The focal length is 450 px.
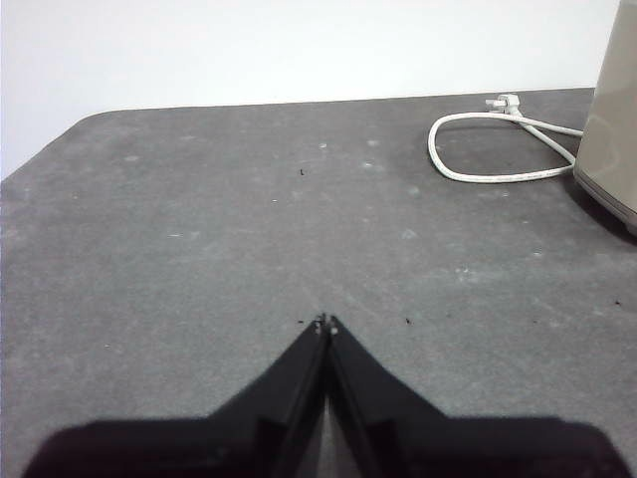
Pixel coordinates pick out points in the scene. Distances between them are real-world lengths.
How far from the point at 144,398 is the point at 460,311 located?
0.208 metres

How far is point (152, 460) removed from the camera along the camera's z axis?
52 mm

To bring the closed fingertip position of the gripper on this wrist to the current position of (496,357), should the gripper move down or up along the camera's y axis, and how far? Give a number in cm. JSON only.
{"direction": "down", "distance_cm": 4.5}

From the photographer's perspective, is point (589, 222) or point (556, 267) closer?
point (556, 267)

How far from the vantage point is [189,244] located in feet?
1.295

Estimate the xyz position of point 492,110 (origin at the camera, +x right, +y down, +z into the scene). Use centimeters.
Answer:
(24.3, -19.0, 66.4)

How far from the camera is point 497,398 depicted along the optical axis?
0.831 feet

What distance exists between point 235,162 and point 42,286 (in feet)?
0.845

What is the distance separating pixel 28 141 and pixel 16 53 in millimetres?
141

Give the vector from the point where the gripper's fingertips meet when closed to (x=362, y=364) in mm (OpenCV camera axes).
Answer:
(8, 0, -34)

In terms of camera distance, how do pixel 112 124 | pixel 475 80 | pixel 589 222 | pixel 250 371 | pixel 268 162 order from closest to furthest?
pixel 250 371, pixel 589 222, pixel 268 162, pixel 112 124, pixel 475 80

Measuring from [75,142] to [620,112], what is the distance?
25.09 inches

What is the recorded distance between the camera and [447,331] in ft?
0.977

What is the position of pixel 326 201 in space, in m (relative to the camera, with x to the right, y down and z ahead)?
(0.001, -0.039, 0.456)

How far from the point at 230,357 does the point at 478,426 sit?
0.247 meters

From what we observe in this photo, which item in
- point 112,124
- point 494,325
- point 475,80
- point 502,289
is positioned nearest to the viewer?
point 494,325

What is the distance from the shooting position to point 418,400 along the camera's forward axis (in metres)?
0.085

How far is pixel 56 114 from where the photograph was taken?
73.4cm

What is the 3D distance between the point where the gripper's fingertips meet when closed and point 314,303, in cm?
19.4

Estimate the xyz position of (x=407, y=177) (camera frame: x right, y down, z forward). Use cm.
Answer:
(9.0, -6.8, 49.6)

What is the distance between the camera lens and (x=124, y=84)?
71.9cm

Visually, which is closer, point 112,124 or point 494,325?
point 494,325

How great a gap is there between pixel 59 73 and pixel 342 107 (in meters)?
0.443

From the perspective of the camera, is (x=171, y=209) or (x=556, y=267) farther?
(x=171, y=209)

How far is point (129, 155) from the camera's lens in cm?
57.6

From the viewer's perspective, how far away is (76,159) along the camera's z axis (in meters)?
0.569

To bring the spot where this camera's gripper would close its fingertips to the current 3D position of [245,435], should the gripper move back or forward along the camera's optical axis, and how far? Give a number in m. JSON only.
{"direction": "back", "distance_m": 0.078}
